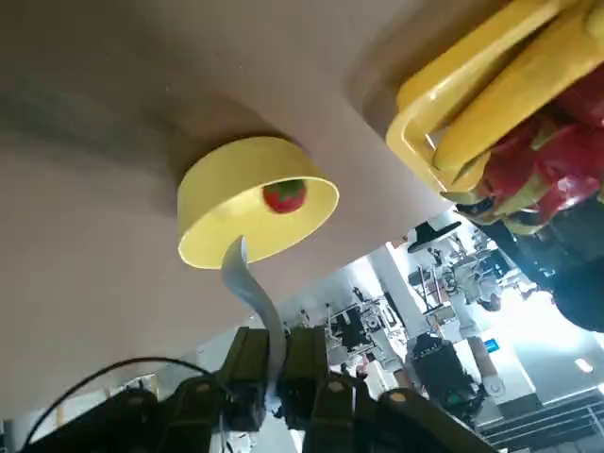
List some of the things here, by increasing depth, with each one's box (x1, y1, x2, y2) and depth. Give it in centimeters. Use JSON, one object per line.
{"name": "yellow bowl", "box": [177, 137, 339, 269], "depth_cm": 20.8}
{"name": "yellow banana", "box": [432, 0, 604, 170], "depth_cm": 22.2}
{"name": "yellow banana", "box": [386, 0, 578, 192], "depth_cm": 22.9}
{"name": "red strawberry", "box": [262, 179, 307, 213], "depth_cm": 26.6}

